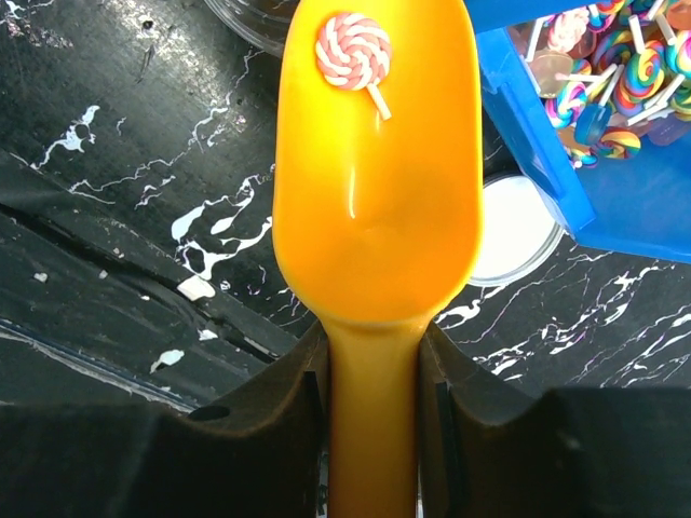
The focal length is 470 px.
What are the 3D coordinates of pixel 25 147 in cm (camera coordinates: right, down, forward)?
(-14.5, -5.1, 22.3)

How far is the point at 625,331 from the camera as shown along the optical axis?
41.0 cm

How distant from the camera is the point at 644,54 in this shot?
0.681ft

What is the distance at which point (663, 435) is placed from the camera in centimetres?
3.0

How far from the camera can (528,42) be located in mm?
195

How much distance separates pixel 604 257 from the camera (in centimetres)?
34.5

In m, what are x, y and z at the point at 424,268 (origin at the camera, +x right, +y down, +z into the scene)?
(0.023, 0.003, 0.131)

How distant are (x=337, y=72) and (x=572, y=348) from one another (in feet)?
1.190

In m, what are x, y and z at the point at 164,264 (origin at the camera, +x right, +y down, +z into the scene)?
(-0.105, 0.004, 0.282)

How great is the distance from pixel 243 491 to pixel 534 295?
339mm

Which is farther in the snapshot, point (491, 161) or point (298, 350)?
point (491, 161)

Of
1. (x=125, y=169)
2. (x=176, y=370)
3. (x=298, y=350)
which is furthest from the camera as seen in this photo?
(x=176, y=370)

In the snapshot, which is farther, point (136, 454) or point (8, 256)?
point (8, 256)

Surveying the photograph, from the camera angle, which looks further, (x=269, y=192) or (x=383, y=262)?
(x=269, y=192)

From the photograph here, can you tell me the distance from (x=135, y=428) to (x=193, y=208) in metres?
0.235

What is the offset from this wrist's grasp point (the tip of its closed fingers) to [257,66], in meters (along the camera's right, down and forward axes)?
(-0.050, -0.110, 0.071)

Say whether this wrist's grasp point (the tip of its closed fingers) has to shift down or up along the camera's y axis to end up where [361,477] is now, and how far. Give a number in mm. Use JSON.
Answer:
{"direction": "down", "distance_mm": 31}

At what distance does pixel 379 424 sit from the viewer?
11.3 centimetres

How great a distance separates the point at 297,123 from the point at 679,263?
374 mm

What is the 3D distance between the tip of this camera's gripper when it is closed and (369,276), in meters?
0.021

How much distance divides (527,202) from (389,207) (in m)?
0.179

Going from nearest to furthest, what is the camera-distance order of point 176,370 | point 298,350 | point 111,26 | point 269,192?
point 298,350, point 111,26, point 269,192, point 176,370

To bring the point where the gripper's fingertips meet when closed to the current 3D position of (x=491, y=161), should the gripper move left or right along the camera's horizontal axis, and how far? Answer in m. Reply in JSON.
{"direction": "right", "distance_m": 0.078}

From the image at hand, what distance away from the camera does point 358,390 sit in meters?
0.115

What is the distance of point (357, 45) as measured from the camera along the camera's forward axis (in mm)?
142

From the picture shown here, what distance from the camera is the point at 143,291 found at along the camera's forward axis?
0.287 metres

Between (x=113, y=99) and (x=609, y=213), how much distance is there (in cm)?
24.8
